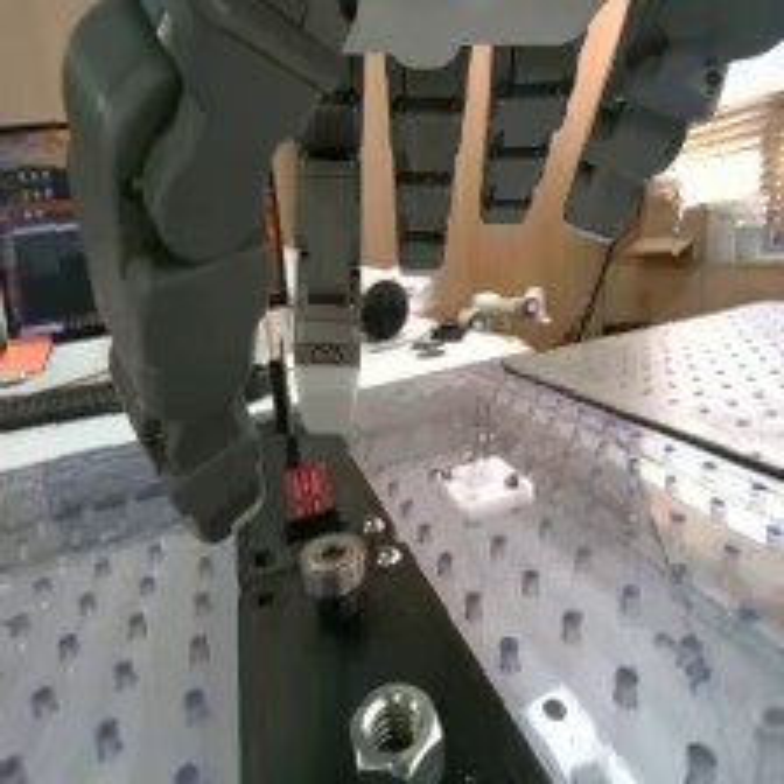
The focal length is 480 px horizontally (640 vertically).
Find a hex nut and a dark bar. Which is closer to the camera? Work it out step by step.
Hex nut: pixel (397, 733), depth ≈ 10.8 cm
Dark bar: pixel (292, 701), depth ≈ 13.7 cm
Depths: 10.8 < 13.7
Closer to the camera: hex nut
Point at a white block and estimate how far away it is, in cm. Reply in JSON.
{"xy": [488, 488], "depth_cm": 24.1}
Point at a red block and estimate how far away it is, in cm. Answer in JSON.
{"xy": [309, 491], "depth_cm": 22.3}
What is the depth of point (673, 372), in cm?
40.5
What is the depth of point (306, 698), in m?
0.138
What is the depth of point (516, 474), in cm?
24.3
